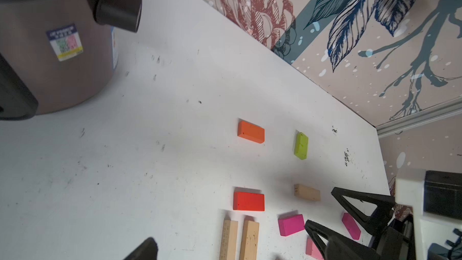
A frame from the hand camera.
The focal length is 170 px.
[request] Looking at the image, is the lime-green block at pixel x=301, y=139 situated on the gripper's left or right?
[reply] right
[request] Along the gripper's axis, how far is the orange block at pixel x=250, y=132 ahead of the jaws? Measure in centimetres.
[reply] 26.9
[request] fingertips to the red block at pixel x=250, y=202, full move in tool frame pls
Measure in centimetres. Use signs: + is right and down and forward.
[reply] (1.9, 13.7, 17.5)
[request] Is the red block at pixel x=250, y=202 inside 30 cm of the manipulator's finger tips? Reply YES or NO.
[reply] YES.
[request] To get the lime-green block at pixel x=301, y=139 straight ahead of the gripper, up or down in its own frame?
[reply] down
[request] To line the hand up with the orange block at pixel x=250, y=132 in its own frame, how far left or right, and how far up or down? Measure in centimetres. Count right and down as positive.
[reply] (2.2, 4.9)
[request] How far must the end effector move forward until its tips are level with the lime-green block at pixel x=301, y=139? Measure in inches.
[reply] 13.4
